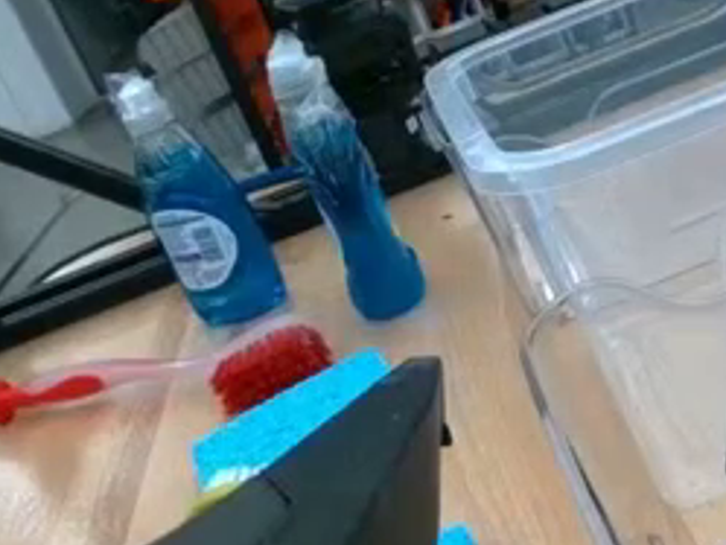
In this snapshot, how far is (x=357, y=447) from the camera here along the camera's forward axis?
8.1cm

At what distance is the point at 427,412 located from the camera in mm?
90

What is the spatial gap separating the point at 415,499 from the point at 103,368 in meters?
0.44

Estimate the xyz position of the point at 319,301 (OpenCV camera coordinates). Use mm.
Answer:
(-21, 15, 491)

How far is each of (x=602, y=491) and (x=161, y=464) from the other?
0.650ft

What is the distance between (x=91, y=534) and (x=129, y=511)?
0.02 m

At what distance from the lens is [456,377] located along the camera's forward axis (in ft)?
1.26

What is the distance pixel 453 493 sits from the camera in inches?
12.85

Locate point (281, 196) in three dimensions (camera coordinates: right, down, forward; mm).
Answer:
(-51, -50, 631)

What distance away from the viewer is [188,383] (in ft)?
1.53

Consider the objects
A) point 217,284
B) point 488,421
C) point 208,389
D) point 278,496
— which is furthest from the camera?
point 217,284

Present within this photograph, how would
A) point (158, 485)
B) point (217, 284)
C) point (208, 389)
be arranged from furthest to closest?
point (217, 284) > point (208, 389) > point (158, 485)

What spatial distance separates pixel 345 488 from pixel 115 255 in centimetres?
60.0

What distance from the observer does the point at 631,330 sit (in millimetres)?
282

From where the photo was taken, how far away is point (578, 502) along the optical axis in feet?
0.96

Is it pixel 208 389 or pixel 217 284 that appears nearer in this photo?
pixel 208 389

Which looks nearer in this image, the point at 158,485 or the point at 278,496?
the point at 278,496

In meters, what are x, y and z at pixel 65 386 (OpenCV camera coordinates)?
(-0.148, 0.057, 0.504)

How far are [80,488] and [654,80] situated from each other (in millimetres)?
308

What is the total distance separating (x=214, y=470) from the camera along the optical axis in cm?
38.0

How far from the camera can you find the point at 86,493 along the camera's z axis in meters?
0.42

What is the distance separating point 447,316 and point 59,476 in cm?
18.4
